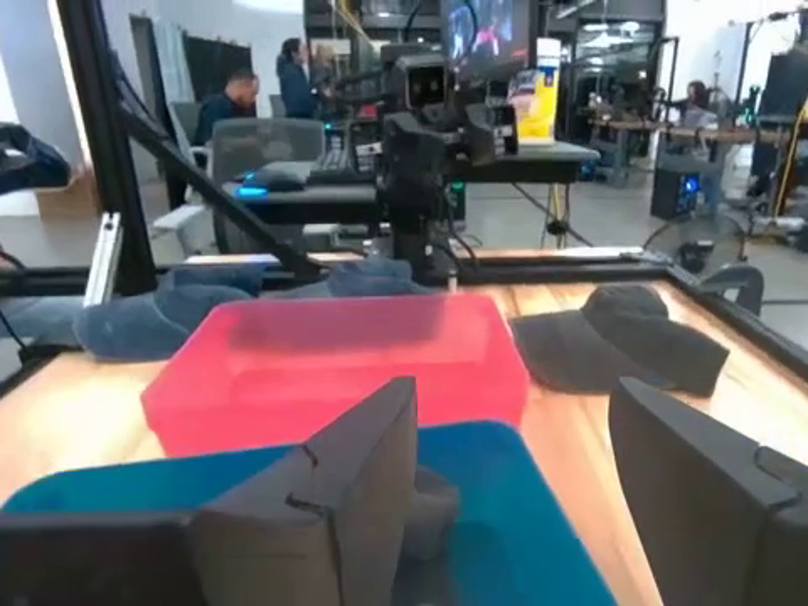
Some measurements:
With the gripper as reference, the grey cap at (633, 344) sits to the right.
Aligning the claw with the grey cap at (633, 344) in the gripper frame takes 142 mm right and 152 mm down.
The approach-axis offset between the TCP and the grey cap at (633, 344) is 360 mm.
